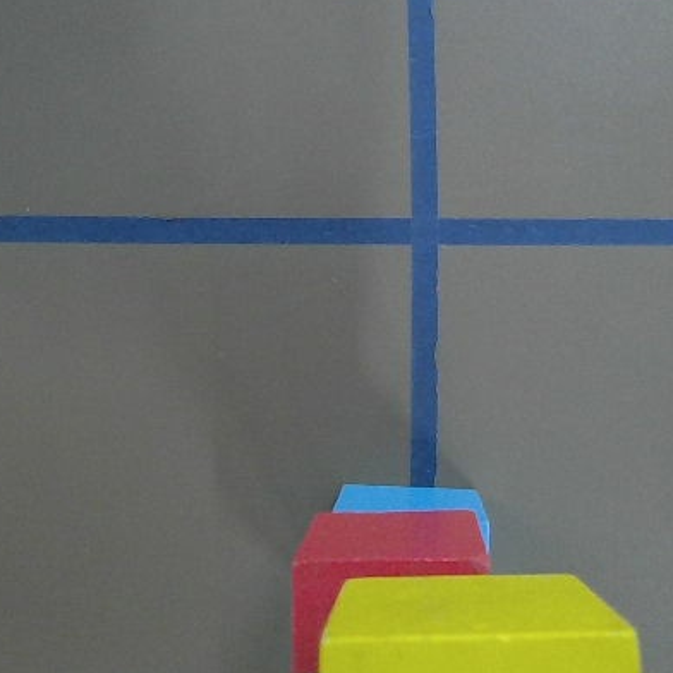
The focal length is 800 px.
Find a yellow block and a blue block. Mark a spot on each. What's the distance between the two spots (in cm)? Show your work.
Yellow block: at (479, 632), depth ≈ 13.8 cm
Blue block: at (357, 498), depth ≈ 28.0 cm
Offset in the image plane ≈ 3.5 cm
Depth offset = 28.0 - 13.8 = 14.2 cm
Straight-line distance = √(offset in the image plane² + depth offset²) = √(3.5² + 14.2²) = 14.6 cm
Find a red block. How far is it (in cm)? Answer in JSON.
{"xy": [347, 545], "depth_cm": 20.9}
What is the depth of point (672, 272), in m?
0.298
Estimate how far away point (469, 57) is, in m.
0.299
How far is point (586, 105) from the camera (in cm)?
29.9
